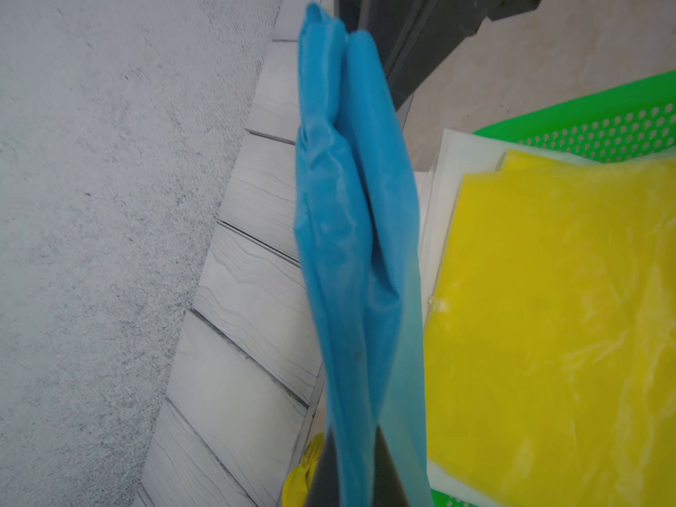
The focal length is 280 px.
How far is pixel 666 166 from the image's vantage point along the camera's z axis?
0.21m

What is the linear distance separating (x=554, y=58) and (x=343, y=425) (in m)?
0.48

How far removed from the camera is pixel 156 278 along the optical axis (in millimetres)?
368

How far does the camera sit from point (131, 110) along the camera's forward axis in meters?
0.32

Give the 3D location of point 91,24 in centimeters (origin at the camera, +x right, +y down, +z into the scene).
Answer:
(-23.8, -20.7, 29.5)

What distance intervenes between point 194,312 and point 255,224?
0.14 metres

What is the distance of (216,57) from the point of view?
368 mm

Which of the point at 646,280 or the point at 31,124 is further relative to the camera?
the point at 31,124

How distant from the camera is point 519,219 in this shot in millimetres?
254

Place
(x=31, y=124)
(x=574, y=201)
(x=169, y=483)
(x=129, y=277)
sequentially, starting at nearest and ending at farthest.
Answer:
1. (x=574, y=201)
2. (x=31, y=124)
3. (x=129, y=277)
4. (x=169, y=483)

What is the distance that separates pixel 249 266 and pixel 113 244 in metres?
0.16

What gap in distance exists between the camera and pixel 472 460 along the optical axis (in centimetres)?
22.1

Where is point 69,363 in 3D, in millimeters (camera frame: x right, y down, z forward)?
(-304, 117, 324)

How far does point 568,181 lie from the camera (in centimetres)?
24.3

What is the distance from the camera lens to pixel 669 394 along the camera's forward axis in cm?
17.1

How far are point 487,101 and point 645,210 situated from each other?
0.27 m

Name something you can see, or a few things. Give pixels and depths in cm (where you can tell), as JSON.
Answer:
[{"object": "basket", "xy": [588, 110], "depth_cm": 24.7}, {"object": "blue raincoat", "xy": [352, 219]}]

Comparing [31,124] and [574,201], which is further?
[31,124]
